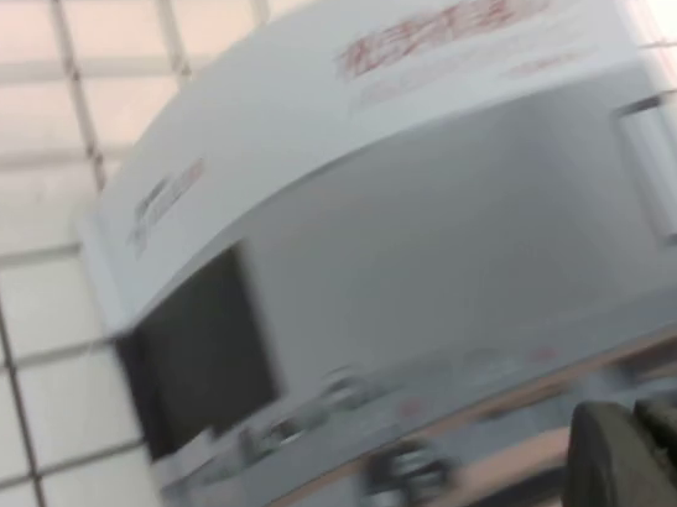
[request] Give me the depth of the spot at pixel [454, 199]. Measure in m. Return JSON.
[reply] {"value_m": 0.252}
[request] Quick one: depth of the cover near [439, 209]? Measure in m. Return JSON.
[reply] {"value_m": 0.252}
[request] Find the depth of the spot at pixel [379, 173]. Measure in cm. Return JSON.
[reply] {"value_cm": 25.4}
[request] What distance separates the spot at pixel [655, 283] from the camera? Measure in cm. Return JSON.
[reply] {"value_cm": 25.1}
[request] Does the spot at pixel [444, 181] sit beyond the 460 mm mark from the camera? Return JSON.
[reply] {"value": false}
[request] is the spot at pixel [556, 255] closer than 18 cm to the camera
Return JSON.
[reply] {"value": false}
